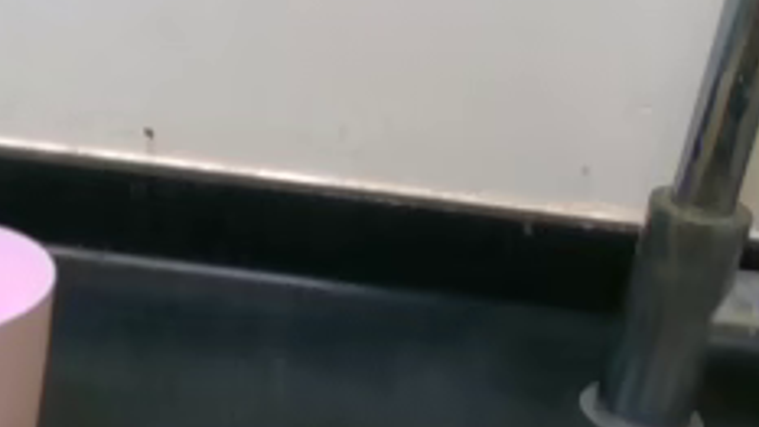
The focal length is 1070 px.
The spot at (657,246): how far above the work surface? around 3.3 inches
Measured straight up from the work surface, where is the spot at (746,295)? around 2.6 inches
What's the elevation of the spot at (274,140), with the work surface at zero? around 2.6 inches
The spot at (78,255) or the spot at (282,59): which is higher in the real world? the spot at (282,59)
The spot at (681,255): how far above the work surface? around 3.3 inches
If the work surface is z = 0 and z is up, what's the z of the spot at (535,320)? around 0.0 inches
